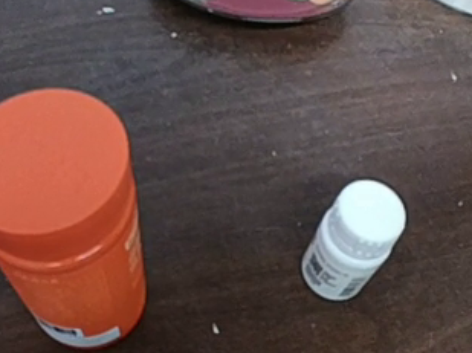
Operator: Which vertical edge of the picture, left or right, is nearest to the white bottle seen at <359, 231>?
Robot: right
Operator: Which is horizontally closer to the image's right edge, the white bottle seen at <359, 231> or the lid seen at <43, 164>?
Robot: the white bottle
